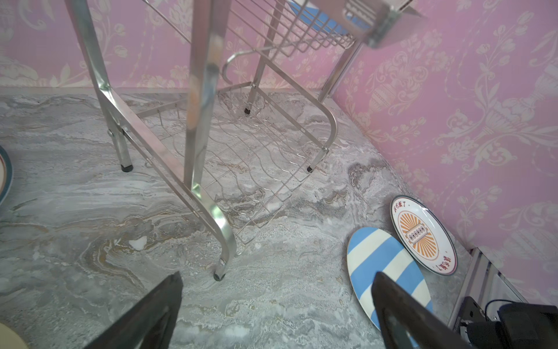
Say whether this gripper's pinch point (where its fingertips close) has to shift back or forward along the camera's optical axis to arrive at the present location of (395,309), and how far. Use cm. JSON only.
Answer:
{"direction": "back", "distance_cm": 1.7}

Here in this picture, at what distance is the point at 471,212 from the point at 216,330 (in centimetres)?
75.8

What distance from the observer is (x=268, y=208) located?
15.60 inches

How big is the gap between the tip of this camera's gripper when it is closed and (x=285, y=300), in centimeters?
25.8

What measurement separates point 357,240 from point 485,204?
1.507 ft

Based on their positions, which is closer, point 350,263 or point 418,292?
point 350,263

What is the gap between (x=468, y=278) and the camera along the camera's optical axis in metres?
0.507

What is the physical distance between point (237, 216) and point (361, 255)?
0.884ft

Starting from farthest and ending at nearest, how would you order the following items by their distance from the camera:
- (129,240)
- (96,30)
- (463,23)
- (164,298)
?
(463,23), (96,30), (129,240), (164,298)

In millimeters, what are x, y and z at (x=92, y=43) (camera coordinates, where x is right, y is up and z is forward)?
(-182, 118, 192)

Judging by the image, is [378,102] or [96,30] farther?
[378,102]

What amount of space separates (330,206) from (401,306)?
400mm

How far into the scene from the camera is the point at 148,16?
0.379 meters

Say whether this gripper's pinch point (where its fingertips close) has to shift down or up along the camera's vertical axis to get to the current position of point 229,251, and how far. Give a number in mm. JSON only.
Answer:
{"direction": "down", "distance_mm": 29}

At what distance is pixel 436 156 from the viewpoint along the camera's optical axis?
634mm

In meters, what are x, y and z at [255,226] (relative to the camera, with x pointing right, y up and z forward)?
(-0.041, -0.094, 0.362)

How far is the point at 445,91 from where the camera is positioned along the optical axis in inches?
23.02

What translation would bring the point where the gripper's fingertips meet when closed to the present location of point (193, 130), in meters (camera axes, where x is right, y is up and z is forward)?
(-0.060, 0.078, 0.045)

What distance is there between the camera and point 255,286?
30.6cm

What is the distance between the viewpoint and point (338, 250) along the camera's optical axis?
1.328 ft

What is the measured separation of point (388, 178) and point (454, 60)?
0.358 meters

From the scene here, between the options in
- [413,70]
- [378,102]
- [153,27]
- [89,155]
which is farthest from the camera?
[378,102]

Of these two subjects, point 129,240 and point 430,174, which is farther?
point 430,174

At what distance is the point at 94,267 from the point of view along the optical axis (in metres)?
0.247

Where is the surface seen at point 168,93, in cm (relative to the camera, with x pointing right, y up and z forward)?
(-26.2, 17.8, 47.4)

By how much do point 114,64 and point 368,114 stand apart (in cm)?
79.2

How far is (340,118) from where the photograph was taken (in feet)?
2.426
